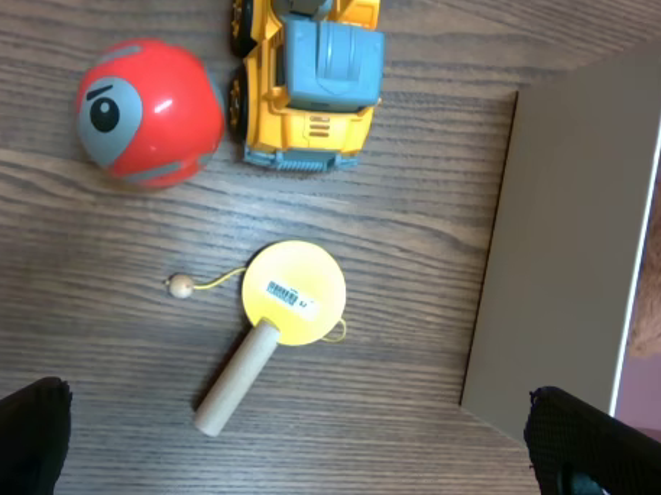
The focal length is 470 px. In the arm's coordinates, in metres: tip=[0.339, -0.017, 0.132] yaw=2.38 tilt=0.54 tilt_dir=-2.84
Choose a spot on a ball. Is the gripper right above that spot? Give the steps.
Ball: pixel (149, 99)
Going straight down, the gripper lands at: (220, 306)
Offset right in the picture ≈ -0.033 m
Offset up in the picture ≈ 0.084 m
Picture right, in the arm's axes = (cos(yaw), sin(yaw)) = (cos(2.38), sin(2.38)) = (-0.724, 0.690)
Picture up, in the arm's axes = (-sin(yaw), cos(yaw)) = (-0.690, -0.724)
Move = offset right × picture right + offset up × picture up = -0.033 × (-0.724, 0.690) + 0.084 × (-0.690, -0.724) = (-0.034, -0.084) m
New position = tip + move = (0.339, -0.017) + (-0.034, -0.084) = (0.305, -0.101) m
Distance to move = √((-0.034)² + (-0.084)²) = 0.091 m
Lined up (within 0.02 m)? 0.091 ≥ 0.02, so no
